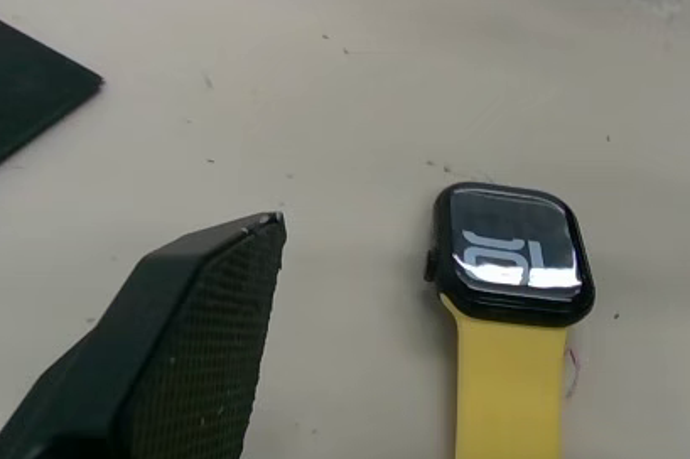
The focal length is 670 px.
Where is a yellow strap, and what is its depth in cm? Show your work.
Location: (508, 456)
Endpoints: (456, 434), (559, 434)
Size in pixels = 559 − 456 = 103 px
Physical size ≈ 2.1 cm
Distance from the camera = focal length × physical size ÷ size in pixels = 670 × 2.1 ÷ 103 = 13.7 cm
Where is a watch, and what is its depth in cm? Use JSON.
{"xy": [508, 262], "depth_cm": 14.8}
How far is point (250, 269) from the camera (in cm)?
8.7
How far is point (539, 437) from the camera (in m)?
0.134
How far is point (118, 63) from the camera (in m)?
0.182
